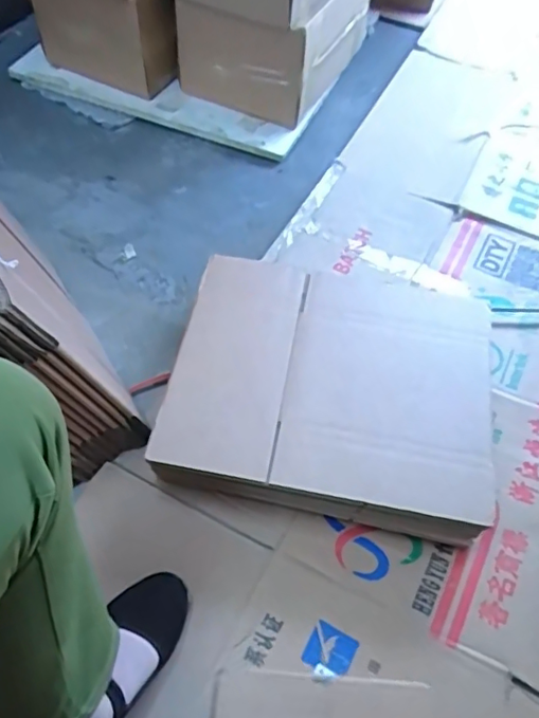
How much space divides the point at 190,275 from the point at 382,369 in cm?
36.3

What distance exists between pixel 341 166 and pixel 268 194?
0.149m

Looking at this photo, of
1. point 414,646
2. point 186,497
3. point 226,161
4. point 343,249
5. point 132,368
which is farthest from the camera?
point 226,161

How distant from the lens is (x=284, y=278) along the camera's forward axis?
0.844 meters

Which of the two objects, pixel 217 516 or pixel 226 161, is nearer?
pixel 217 516

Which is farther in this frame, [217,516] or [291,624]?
[217,516]

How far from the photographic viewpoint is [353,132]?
120.2cm

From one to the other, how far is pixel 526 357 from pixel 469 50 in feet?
2.850

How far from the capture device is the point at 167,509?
0.733 metres

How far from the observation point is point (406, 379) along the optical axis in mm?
761

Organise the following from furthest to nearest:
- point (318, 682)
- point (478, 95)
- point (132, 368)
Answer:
point (478, 95), point (132, 368), point (318, 682)

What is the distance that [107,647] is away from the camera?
53.2 cm

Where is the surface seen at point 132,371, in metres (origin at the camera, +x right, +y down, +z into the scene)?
(-0.197, 0.019, 0.865)

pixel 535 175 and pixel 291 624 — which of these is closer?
pixel 291 624

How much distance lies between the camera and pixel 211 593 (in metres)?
0.673

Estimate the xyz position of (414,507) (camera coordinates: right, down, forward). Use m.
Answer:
(0.162, 0.166, 0.670)

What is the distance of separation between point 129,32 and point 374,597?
3.547 feet

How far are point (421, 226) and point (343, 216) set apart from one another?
5.34 inches

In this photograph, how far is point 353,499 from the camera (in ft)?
2.214

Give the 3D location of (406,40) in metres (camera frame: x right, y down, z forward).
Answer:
(0.308, -0.719, 1.393)

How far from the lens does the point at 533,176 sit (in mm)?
1156

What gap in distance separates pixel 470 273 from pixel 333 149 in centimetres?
36.9

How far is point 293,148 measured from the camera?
3.819ft
